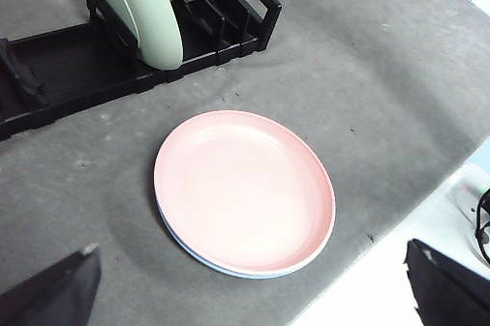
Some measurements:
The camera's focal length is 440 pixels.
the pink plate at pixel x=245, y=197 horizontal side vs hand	left
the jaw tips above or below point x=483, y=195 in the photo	below
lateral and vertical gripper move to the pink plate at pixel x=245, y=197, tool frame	1.1 cm left, 14.9 cm down
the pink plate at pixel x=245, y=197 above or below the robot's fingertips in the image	above
